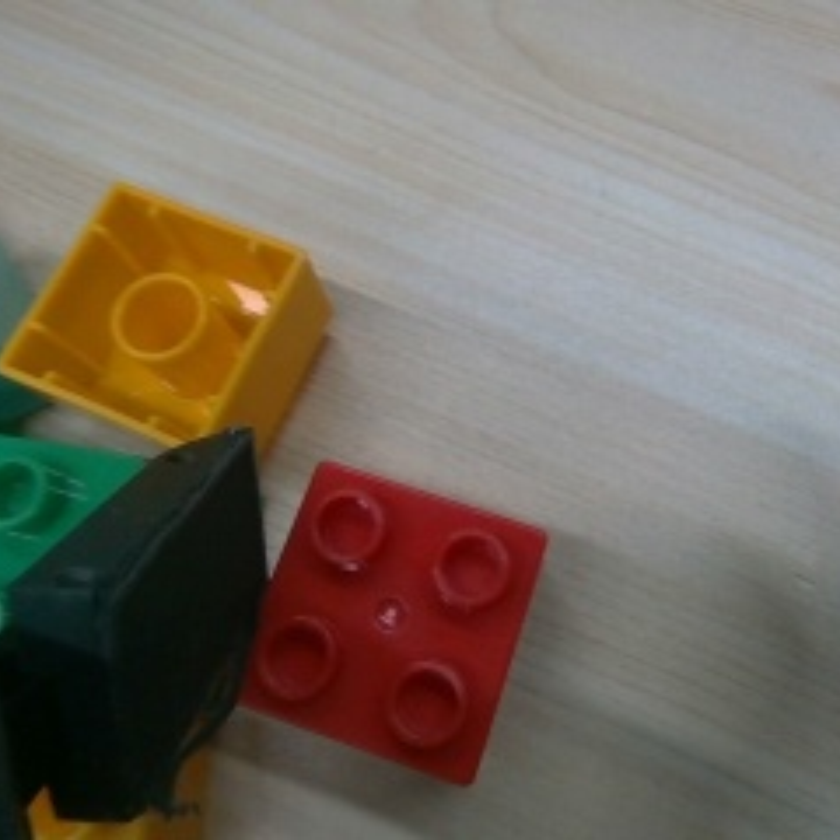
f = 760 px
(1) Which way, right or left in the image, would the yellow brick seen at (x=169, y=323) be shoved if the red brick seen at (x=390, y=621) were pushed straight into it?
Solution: left
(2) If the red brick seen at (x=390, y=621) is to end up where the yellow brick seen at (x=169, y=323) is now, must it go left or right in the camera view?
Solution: left
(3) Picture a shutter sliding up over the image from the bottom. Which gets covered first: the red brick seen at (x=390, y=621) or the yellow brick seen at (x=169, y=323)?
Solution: the red brick
